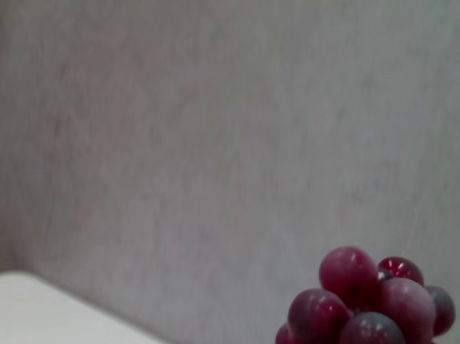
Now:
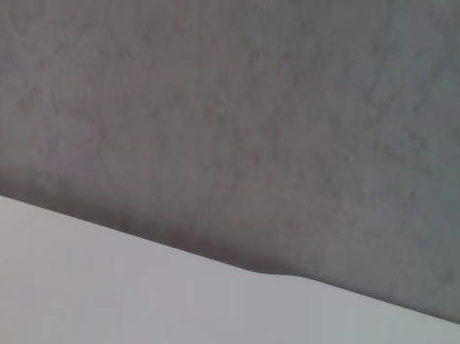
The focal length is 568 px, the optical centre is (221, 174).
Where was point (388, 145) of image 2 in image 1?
out of view
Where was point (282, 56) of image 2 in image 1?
out of view
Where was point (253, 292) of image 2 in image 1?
out of view
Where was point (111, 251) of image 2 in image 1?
out of view
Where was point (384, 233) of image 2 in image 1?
out of view
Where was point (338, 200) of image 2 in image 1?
out of view
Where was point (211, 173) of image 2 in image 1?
out of view
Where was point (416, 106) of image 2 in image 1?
out of view
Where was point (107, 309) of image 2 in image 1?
out of view
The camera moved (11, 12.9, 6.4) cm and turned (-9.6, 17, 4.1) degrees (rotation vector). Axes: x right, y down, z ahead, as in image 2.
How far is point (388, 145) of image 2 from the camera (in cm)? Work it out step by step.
Match in image 1: out of view, so can't triangulate
Estimated depth: about 49.1 cm
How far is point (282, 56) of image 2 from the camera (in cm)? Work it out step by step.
Match in image 1: out of view, so can't triangulate
Estimated depth: about 50.1 cm
